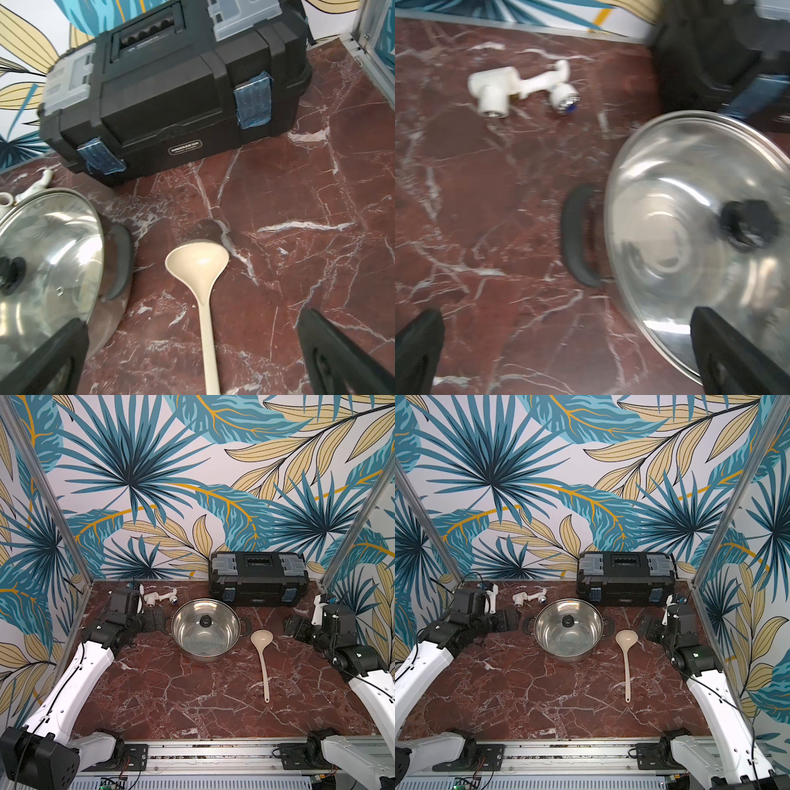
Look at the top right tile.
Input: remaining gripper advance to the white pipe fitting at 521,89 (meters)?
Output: 0.324
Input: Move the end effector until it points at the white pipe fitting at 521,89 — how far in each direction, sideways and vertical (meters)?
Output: left 0.066, up 0.017
